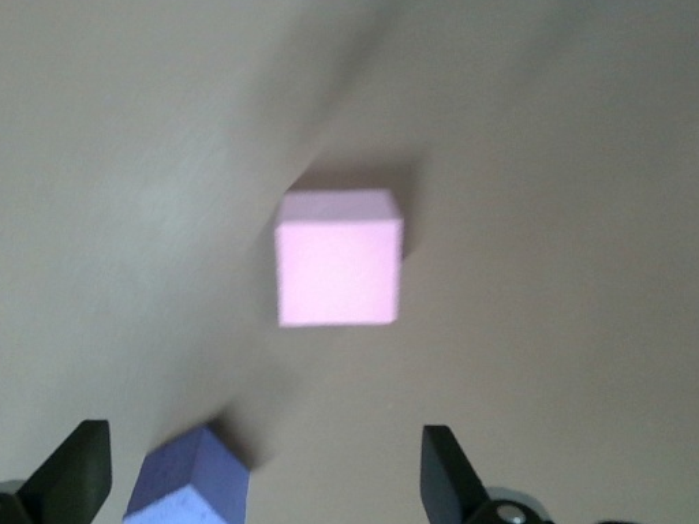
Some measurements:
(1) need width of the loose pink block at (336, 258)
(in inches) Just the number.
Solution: 3
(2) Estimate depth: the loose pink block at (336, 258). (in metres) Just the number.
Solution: 0.28
